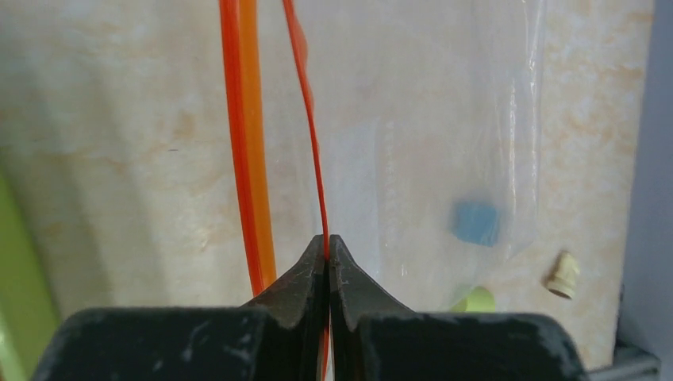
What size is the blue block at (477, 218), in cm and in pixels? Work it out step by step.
True size ≈ 3.7 cm
Endpoints: (474, 243), (479, 203)
Apparent size = √((479 - 474)² + (243 - 203)²) = 40 px
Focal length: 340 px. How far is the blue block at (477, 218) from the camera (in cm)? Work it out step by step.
Depth = focal length · true size / apparent size = 340 · 3.7 / 40 = 31.4 cm
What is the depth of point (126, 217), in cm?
24.1
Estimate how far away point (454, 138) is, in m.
0.294
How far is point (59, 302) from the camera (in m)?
0.238
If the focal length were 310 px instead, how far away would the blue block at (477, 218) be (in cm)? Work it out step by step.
Depth = focal length · true size / apparent size = 310 · 3.7 / 40 = 28.7 cm
